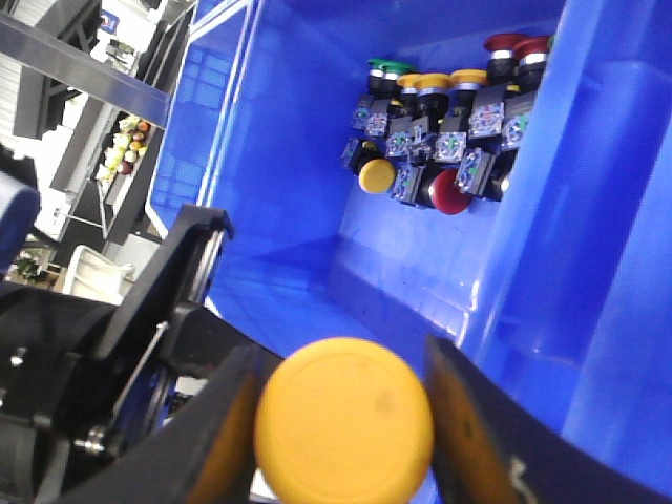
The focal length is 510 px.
Prompt: Distance of pixel (177, 306) from the lens, in cm? Format: JSON
Response: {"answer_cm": 18.4}

Prompt: Is pixel (242, 152) or pixel (624, 401) the nearer one? Format: JSON
Response: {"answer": "pixel (624, 401)"}

Prompt: how far away is pixel (380, 357) from the camera in this shot
(Unit: cm) Format: JSON
Response: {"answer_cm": 10.2}

Prompt: By how much does the camera's distance to pixel (282, 219) exceed its distance to pixel (158, 359), in cm? Format: JSON
Response: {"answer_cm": 38.6}

